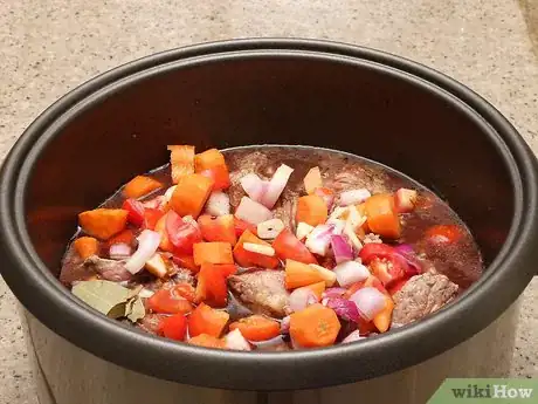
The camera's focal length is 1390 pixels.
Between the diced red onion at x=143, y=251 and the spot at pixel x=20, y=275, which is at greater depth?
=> diced red onion at x=143, y=251
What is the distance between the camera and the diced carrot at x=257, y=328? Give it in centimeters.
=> 68.2
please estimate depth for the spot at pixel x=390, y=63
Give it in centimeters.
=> 77.2
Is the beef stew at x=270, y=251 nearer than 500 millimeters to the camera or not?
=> No
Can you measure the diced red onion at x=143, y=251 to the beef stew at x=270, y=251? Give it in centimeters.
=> 6.7
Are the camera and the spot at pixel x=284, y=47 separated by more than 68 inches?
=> No
